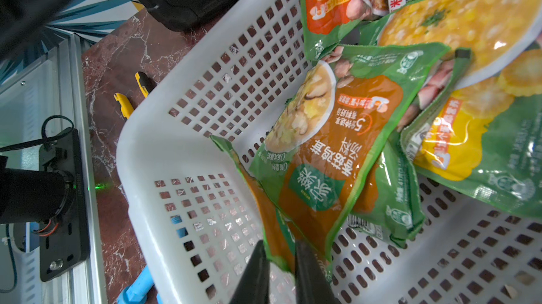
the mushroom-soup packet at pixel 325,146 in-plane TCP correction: 3 cm to the right / 1 cm up
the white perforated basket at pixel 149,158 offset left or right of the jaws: 11 cm to the left
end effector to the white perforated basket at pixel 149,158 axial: 8 cm
